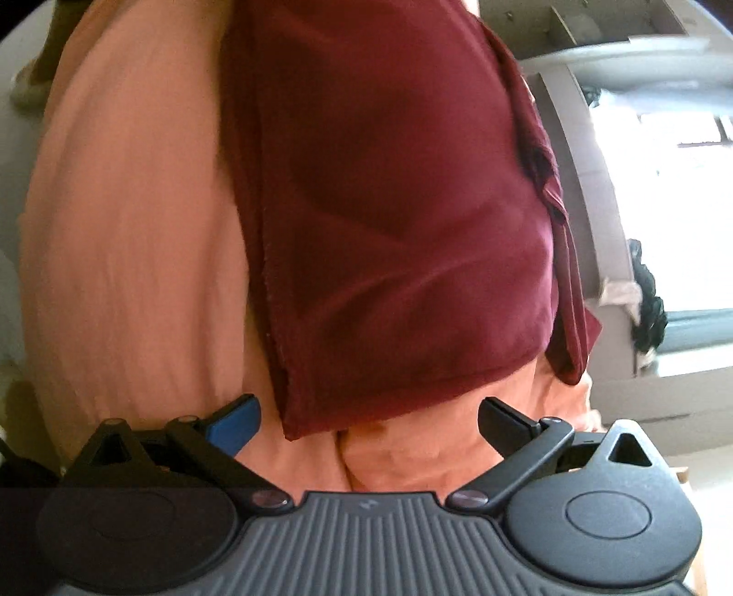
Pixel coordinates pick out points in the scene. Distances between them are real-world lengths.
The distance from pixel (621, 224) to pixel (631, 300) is 1.3 ft.
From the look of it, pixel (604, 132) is 5.8 ft from the camera.
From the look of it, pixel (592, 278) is 5.3 ft from the camera.
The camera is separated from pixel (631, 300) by 4.6 ft.
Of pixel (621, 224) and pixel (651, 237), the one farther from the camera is pixel (651, 237).
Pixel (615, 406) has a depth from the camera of 5.1 ft.
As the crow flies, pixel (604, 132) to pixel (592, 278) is 4.1 ft.
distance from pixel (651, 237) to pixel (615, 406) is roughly 4.3 ft
